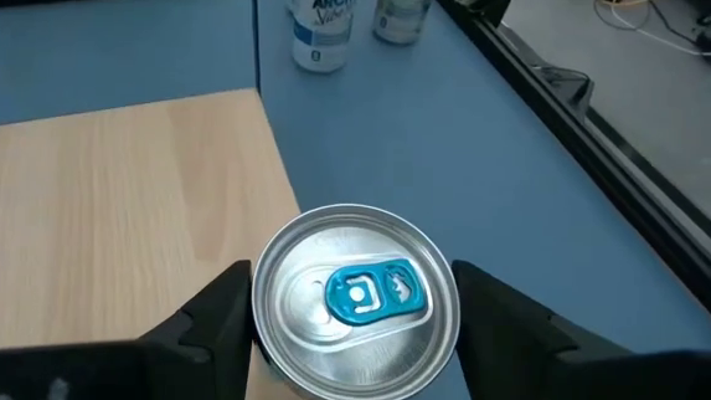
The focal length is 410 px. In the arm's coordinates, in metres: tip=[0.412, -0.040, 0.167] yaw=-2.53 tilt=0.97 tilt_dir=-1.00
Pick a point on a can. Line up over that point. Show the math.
Can: at (354, 313)
Going straight down, the gripper lands at: (358, 282)
Gap right in the image ~ -0.003 m
Gap up in the image ~ -0.013 m
Image right, in the arm's axes = (cos(yaw), sin(yaw)) = (cos(-2.53), sin(-2.53)) = (-0.819, -0.574)
Image up, in the arm's axes = (-sin(yaw), cos(yaw)) = (0.574, -0.819)
Move = gap right * image right + gap up * image up = -0.003 * (-0.819, -0.574) + (-0.013) * (0.574, -0.819) = (-0.005, 0.012) m
Target = tip + move = (0.412, -0.040) + (-0.005, 0.012) = (0.407, -0.028) m
Distance to move = sqrt((-0.005)**2 + 0.012**2) = 0.013 m
Lined up before the move (within 0.02 m)? 0.013 < 0.02, so yes
